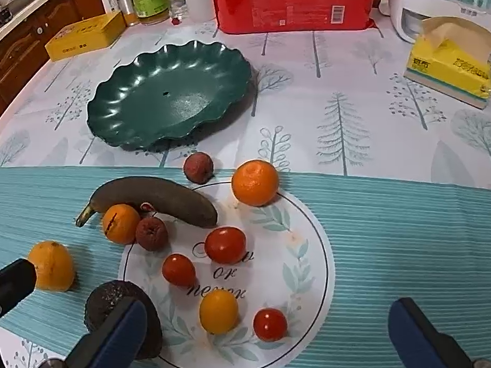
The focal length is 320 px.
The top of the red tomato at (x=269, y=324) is 21 millimeters above the table.
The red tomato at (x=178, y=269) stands 23 millimeters high.
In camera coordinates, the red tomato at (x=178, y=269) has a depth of 258 millimeters.
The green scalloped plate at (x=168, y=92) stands 20 millimeters high.
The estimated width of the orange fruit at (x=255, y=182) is 45 millimeters.
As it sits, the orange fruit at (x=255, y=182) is 35 millimeters tall.
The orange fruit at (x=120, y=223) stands 38 millimeters high.
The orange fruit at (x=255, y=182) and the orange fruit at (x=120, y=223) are 133 millimeters apart.
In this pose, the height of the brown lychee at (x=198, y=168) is 27 millimeters.
